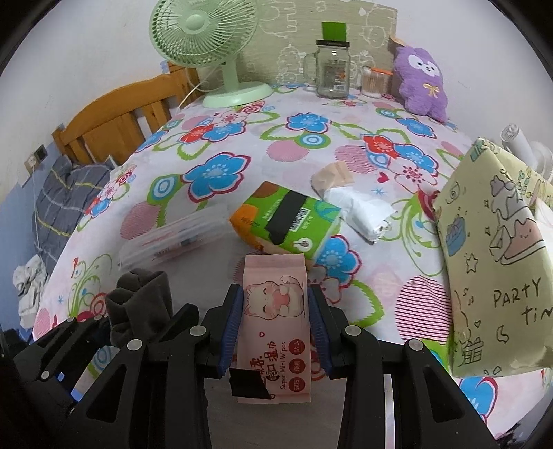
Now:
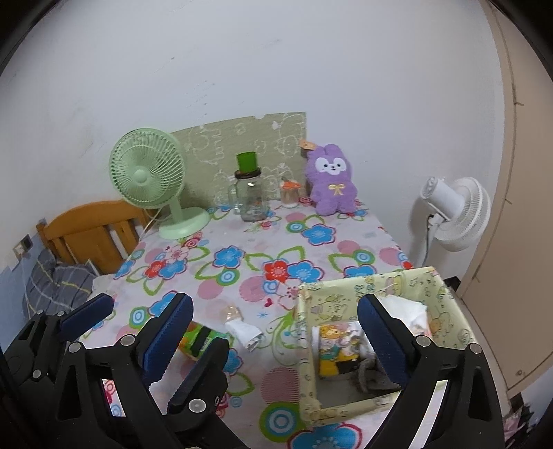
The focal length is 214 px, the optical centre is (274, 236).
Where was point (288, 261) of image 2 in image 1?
[392, 140]
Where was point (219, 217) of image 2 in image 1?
[286, 92]
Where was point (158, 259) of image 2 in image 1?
[202, 124]
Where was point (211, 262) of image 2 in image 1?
[283, 124]
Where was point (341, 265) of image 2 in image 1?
[453, 163]
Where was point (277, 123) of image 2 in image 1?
[365, 10]
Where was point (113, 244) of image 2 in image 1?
[140, 132]
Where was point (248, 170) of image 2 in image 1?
[333, 38]
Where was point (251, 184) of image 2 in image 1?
[335, 54]
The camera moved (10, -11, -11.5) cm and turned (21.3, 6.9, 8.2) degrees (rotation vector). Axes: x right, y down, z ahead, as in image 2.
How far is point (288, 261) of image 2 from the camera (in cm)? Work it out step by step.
Match in image 1: (392, 140)
Lens distortion: too large to triangulate
Depth ~ 43.7 cm
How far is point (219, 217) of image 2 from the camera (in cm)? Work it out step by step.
Match in image 1: (286, 92)
Lens distortion: too large to triangulate
Depth ~ 64.3 cm
